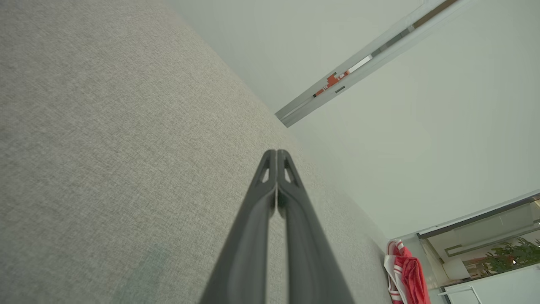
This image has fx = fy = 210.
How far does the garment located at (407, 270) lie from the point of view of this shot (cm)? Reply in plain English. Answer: 44.5cm.
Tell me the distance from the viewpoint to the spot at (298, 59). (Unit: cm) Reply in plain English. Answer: Close to 67.6cm.
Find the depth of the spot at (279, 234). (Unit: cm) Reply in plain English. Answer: The spot at (279, 234) sits about 25.6cm away.
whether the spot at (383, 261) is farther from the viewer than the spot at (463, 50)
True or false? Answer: false
